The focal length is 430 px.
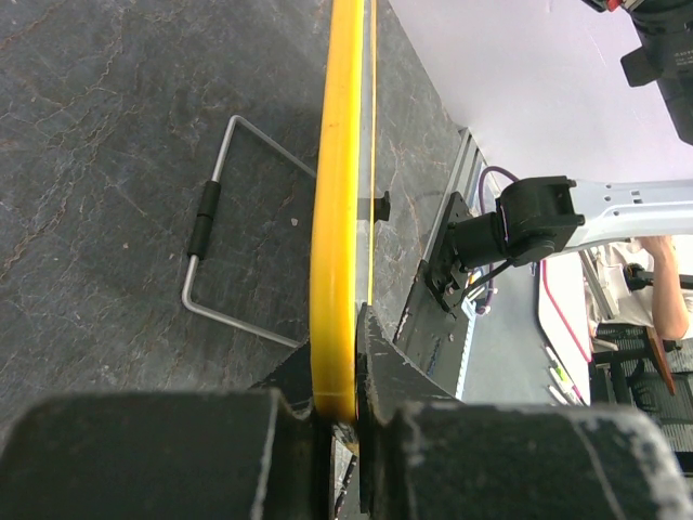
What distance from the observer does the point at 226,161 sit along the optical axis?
0.30 metres

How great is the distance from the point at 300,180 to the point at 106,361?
207mm

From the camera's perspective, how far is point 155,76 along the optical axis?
0.27m

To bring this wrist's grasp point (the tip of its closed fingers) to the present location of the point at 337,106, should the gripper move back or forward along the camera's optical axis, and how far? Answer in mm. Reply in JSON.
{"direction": "back", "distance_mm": 78}

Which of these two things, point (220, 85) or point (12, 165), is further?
point (220, 85)

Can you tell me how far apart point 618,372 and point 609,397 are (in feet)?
1.05

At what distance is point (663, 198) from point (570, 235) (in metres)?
0.10

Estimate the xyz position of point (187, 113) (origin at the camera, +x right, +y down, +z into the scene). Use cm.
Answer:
(-11.1, -9.9, 28.3)

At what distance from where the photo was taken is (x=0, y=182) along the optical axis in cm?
19.0

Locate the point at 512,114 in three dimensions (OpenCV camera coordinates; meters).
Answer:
(0.275, -0.253, 0.728)

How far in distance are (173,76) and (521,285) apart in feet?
2.20

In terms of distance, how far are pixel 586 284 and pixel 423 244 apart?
1.10 metres

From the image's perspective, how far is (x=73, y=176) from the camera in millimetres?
215

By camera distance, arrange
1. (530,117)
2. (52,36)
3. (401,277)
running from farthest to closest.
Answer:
(530,117) > (401,277) > (52,36)

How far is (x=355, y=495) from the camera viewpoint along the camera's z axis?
0.07 meters

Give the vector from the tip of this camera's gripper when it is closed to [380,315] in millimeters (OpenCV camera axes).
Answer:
(28, 32, 250)

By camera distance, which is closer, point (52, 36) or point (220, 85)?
point (52, 36)

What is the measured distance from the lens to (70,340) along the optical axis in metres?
0.20

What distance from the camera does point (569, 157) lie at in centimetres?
76.3

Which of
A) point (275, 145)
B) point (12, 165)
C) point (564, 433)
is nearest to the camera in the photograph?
point (564, 433)

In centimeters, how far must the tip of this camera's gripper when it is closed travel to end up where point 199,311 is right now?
13.5

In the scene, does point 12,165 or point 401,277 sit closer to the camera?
point 12,165

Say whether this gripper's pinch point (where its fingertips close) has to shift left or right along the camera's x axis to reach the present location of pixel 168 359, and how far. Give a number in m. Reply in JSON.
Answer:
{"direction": "left", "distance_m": 0.098}

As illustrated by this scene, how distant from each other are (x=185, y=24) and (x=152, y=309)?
8.27 inches

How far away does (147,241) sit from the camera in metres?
0.24

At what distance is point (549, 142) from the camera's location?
2.461ft

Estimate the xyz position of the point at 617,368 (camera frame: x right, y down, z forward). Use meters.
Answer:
(2.225, 0.907, 3.537)
